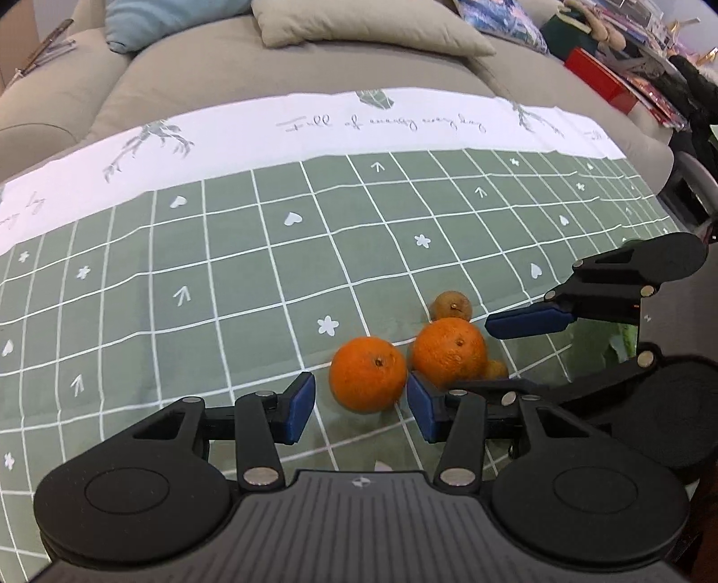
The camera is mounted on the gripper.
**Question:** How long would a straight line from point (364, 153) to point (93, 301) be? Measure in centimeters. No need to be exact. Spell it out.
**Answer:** Twenty-nine centimetres.

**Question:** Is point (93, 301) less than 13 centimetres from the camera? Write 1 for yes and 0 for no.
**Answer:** 0

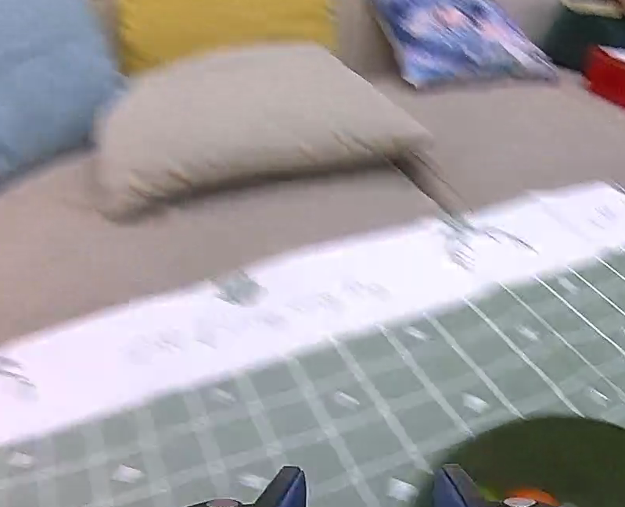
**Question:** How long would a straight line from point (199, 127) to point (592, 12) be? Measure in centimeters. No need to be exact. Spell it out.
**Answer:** Ninety-three centimetres.

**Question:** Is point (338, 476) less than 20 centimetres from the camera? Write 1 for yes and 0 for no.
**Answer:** 0

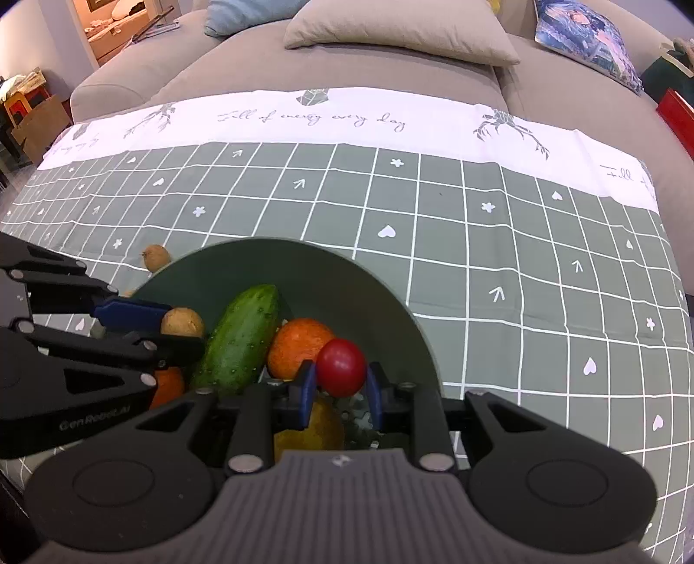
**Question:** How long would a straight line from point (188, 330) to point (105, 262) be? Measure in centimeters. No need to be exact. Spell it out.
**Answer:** Twenty-two centimetres.

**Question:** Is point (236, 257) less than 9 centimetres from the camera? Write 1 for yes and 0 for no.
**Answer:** 0

